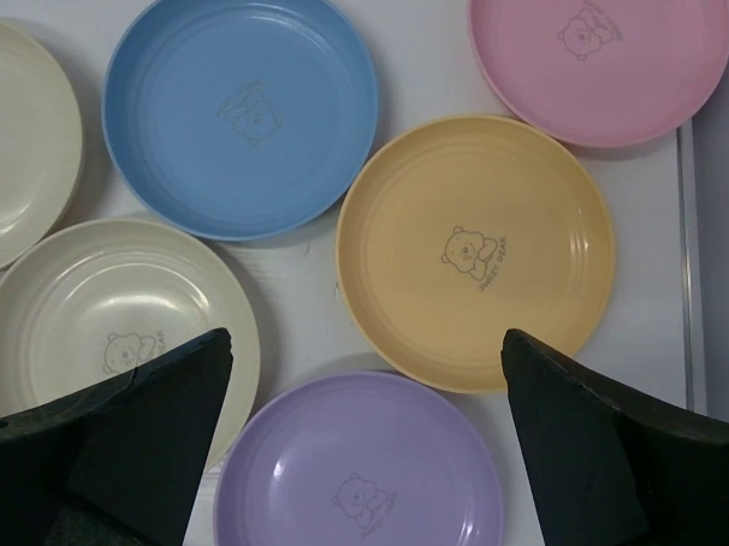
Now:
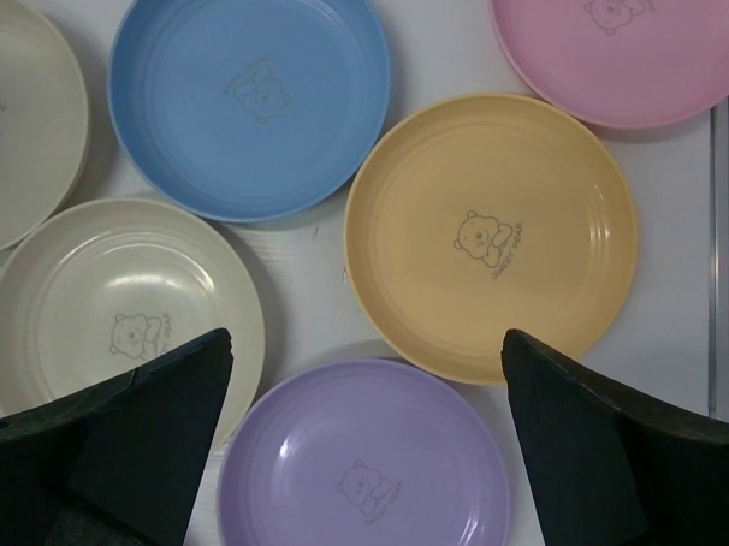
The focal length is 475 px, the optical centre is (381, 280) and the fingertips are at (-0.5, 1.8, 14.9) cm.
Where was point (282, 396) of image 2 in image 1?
[277, 411]
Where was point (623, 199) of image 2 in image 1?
[600, 213]
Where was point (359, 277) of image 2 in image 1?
[351, 291]
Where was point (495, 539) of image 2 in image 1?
[490, 544]
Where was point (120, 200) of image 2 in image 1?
[114, 220]
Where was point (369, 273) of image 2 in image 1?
[361, 288]
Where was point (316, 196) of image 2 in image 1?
[308, 214]
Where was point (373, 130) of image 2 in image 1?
[362, 151]
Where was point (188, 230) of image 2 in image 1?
[182, 249]
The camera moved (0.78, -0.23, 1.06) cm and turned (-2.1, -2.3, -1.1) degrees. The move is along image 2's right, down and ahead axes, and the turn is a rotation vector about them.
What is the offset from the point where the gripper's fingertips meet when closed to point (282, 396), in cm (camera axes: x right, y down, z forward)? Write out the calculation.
In image 1: (277, 411)
Lens distortion: small, but there's too little parallax to triangulate reliably
Estimated depth ≈ 32.8 cm
Right of the camera = (x - centre x) * depth / focal length = (282 - 381) * 32.8 / 475 = -6.8 cm
Down from the camera = (y - centre y) * depth / focal length = (396 - 280) * 32.8 / 475 = 8.0 cm
Offset = (right, down, depth) - fingertips = (-6.8, 8.0, 32.8) - (-0.5, 1.8, 14.9) = (-6.3, 6.2, 17.9) cm
Between the fingers? no
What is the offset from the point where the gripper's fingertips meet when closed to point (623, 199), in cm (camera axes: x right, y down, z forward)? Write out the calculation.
In image 1: (600, 213)
Lens distortion: small
With the camera's turn undone = (600, 213) rotated by (2.1, 2.3, 1.1) degrees = (626, 198)
Shift in x = 626 - 623 = 3 px, too small to triangulate
Estimated depth ≈ 31.8 cm
Right of the camera ≈ 16.4 cm
Down from the camera ≈ -5.5 cm
Offset = (right, down, depth) - fingertips = (16.4, -5.5, 31.8) - (-0.5, 1.8, 14.9) = (16.9, -7.3, 16.9) cm
Between the fingers? no
